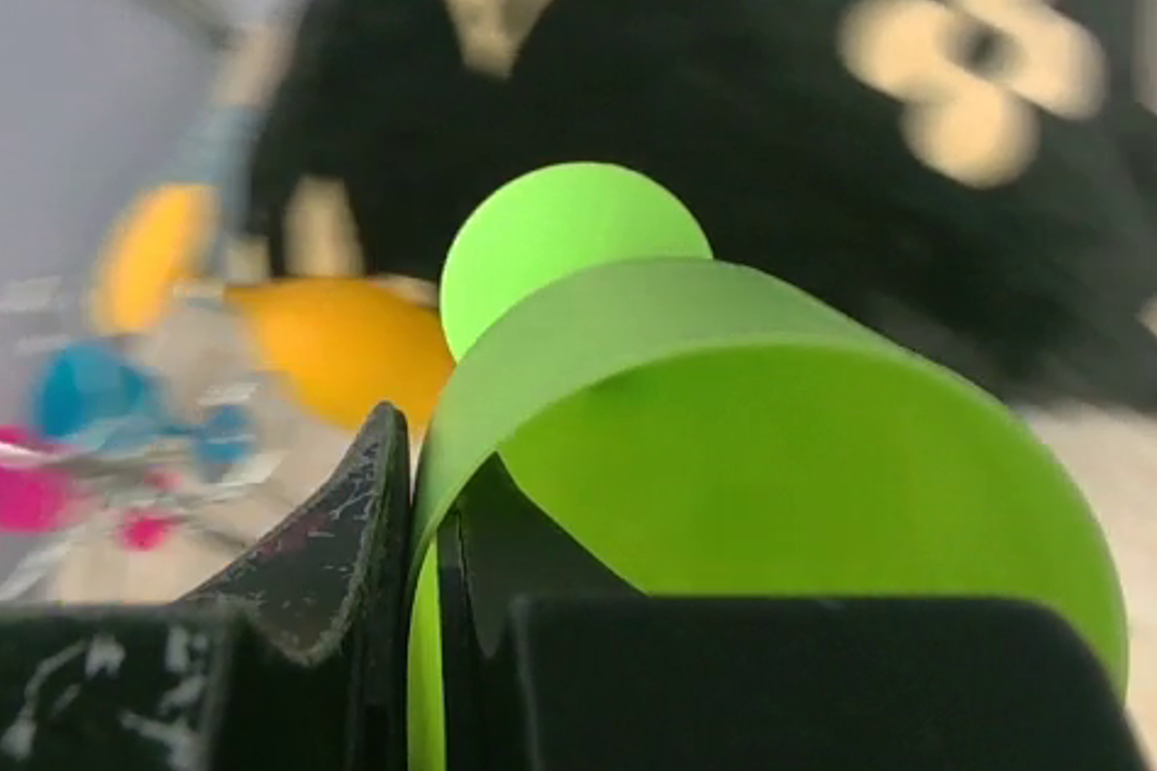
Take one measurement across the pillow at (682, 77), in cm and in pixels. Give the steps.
True span ≈ 48.7 cm
Edge pixels: (288, 66), (1142, 91)
Apparent span = sqrt((1142 - 288)^2 + (91 - 66)^2) = 854 px
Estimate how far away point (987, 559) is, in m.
0.132
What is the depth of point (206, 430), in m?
0.862
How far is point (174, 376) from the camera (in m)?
0.915
